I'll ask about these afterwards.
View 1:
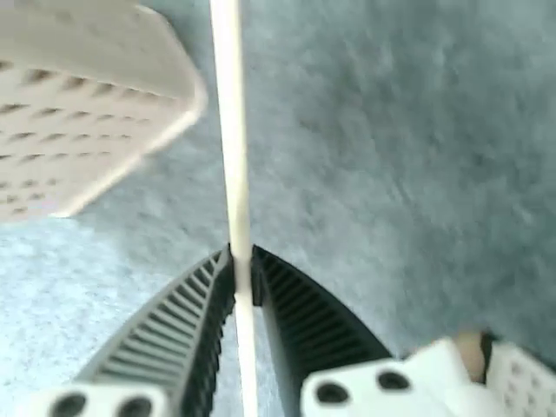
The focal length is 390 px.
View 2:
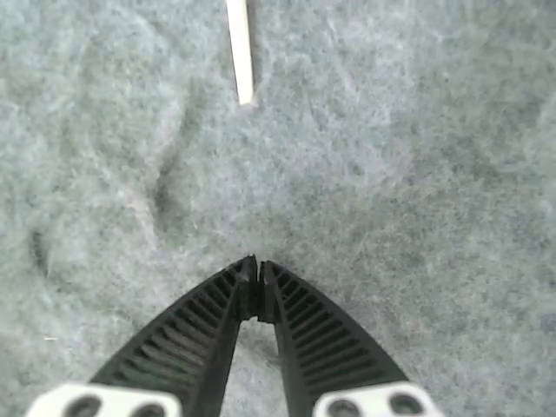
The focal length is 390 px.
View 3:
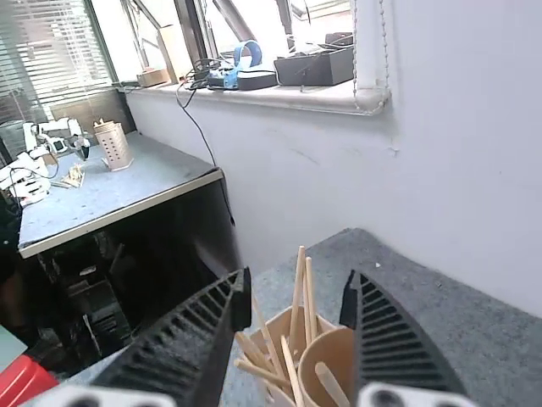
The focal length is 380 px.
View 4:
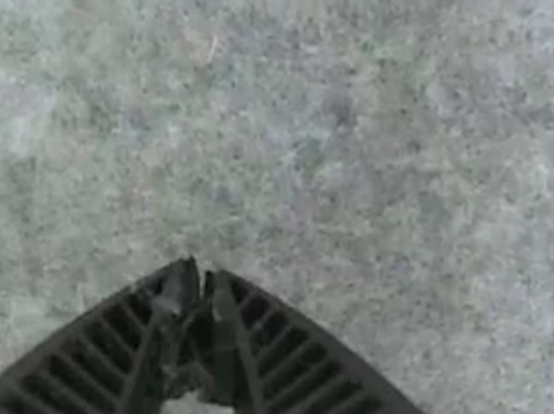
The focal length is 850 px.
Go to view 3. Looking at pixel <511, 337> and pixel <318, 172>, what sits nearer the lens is pixel <511, 337>.
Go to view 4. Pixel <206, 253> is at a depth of 15 cm.
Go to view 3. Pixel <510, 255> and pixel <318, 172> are 37 cm apart.
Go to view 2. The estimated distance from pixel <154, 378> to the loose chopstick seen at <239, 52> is 9 cm.
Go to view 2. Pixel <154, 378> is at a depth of 8 cm.
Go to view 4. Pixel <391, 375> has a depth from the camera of 16 cm.
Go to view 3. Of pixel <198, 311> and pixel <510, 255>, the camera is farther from pixel <510, 255>.
